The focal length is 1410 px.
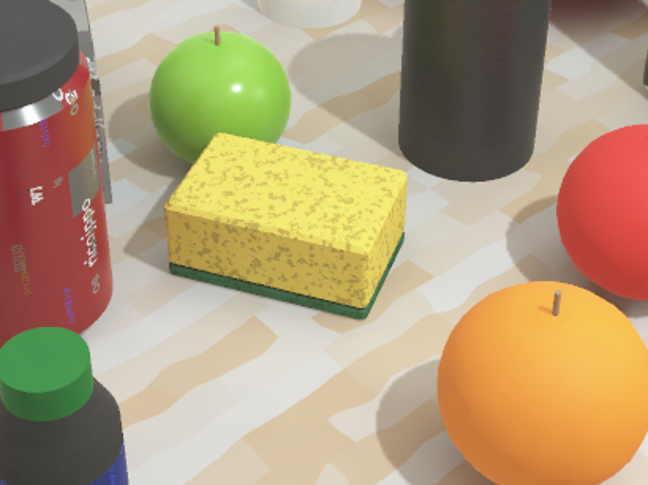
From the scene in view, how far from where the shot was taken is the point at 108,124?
2.366 feet

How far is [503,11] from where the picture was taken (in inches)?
24.62

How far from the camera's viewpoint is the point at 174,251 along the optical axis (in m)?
0.62

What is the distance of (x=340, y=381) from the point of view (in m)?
0.58

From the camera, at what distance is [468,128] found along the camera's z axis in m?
0.67

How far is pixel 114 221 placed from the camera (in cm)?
65.9

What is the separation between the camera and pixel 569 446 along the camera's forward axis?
492mm

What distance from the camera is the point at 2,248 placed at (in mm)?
549

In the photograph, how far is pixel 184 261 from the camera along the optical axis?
0.62 m
